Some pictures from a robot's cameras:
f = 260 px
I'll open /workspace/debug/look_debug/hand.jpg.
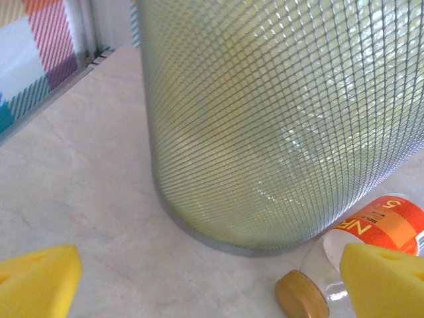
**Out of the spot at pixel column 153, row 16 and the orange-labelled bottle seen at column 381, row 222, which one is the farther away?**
The orange-labelled bottle seen at column 381, row 222

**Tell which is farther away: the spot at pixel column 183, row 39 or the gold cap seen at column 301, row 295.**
The gold cap seen at column 301, row 295

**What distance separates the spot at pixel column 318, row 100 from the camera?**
4.4 in

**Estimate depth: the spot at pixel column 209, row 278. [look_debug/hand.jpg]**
8.9 in

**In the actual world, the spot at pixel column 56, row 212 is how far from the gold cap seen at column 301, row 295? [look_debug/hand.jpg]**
8.9 in

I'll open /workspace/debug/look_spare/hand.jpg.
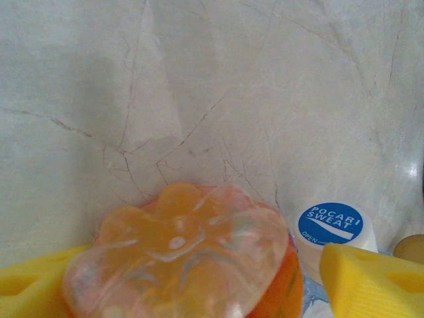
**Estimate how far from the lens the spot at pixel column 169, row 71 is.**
3.6 in

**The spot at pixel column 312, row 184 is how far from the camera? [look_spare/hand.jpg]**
5.6 in

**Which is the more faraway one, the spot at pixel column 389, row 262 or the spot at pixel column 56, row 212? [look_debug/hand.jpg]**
The spot at pixel column 56, row 212

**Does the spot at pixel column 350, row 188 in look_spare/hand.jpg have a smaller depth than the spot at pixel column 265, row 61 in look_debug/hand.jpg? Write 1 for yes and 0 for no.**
0

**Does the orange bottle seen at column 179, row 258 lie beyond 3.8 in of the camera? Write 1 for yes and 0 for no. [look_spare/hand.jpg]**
0

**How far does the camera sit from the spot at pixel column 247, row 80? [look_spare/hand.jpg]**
4.2 in

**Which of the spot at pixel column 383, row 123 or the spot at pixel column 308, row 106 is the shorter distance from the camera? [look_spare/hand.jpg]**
The spot at pixel column 308, row 106

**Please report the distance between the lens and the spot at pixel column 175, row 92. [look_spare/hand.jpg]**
3.7 in

